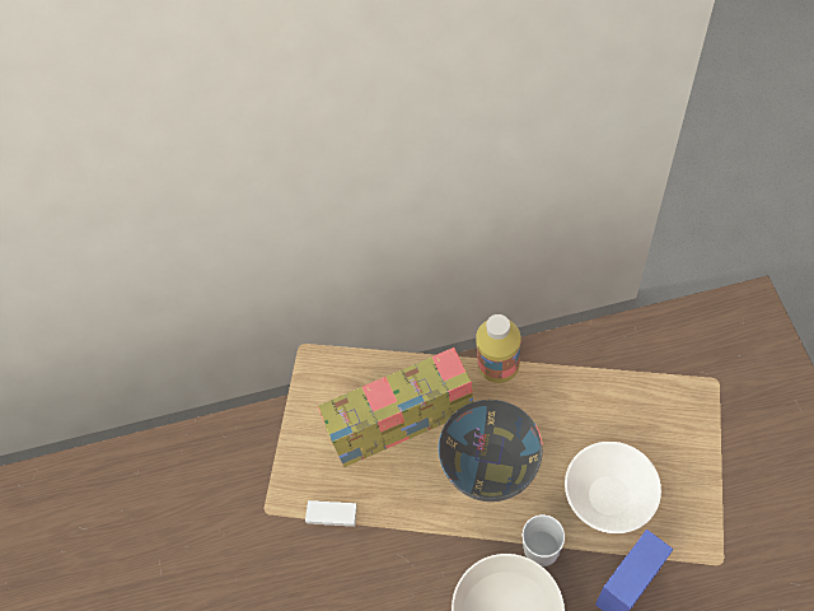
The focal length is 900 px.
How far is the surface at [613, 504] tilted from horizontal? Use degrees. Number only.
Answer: 0
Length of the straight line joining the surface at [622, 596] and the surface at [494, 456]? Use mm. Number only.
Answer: 266
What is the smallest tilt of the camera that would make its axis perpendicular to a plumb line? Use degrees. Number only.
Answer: 61
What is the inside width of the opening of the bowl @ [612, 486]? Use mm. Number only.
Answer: 112
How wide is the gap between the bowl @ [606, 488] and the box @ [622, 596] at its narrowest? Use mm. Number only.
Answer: 16
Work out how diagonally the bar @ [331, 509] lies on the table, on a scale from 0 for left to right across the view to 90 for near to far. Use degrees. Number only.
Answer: 5
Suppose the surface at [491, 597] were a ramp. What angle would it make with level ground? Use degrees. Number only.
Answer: 0
